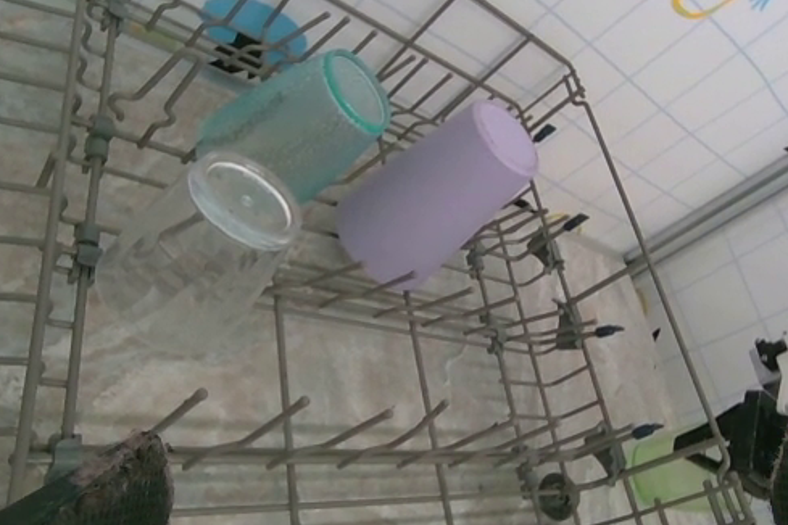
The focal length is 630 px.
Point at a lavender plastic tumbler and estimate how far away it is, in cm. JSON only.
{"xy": [411, 213], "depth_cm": 40.7}
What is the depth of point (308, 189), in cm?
38.5
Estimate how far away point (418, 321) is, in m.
0.494
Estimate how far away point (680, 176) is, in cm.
80.8
